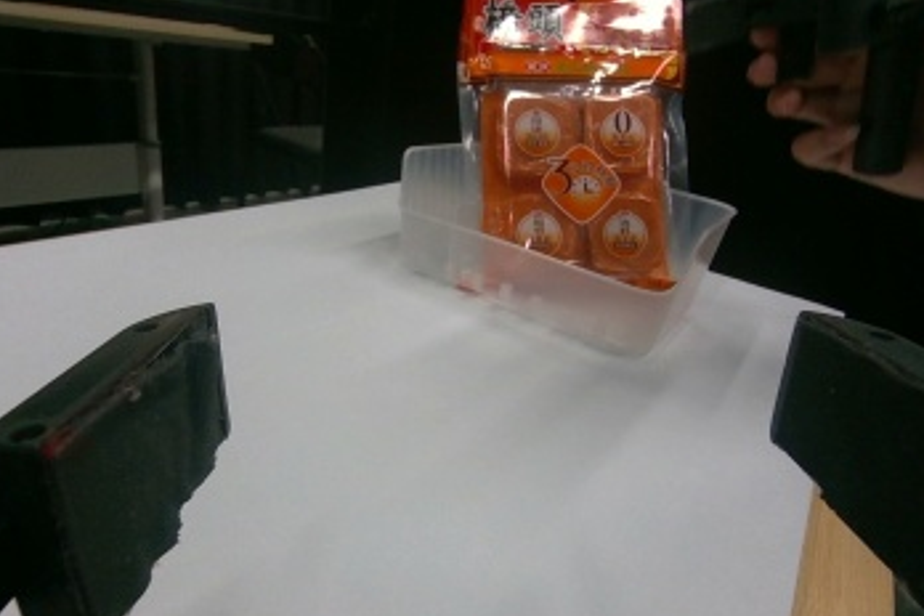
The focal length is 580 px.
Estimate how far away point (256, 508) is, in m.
0.23
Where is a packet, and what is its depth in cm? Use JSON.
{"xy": [572, 57], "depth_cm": 40.6}
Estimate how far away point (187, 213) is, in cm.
233.9
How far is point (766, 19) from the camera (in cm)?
29.7
